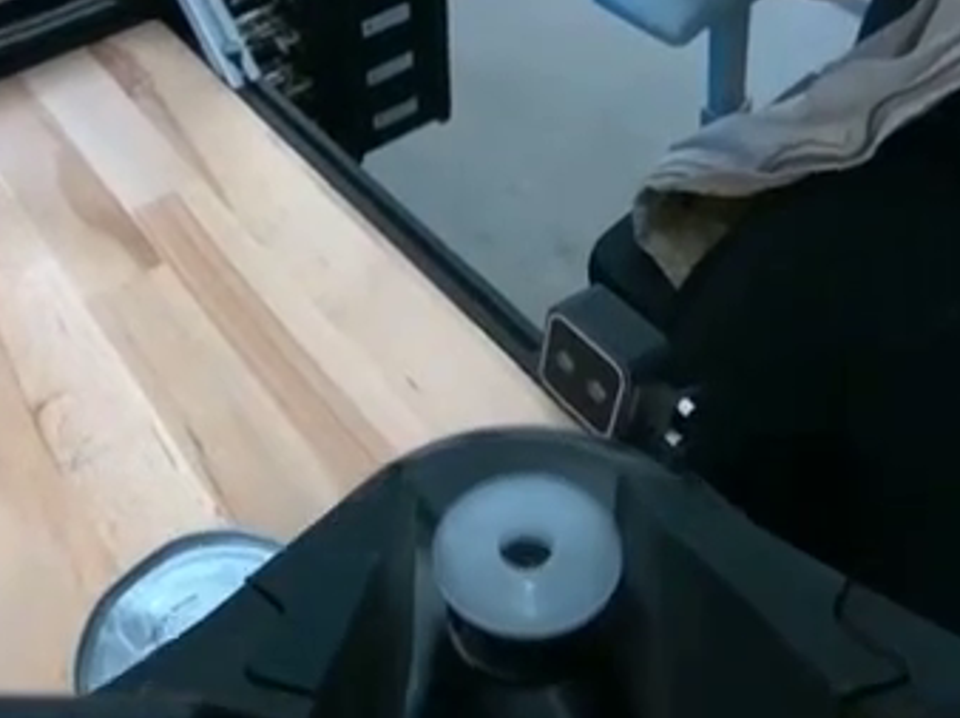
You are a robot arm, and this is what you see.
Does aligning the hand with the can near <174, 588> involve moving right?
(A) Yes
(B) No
B
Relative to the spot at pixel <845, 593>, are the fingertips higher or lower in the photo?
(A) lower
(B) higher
B
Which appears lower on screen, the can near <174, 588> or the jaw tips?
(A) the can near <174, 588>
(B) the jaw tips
A
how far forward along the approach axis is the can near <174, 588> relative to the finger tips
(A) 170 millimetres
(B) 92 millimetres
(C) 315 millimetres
A
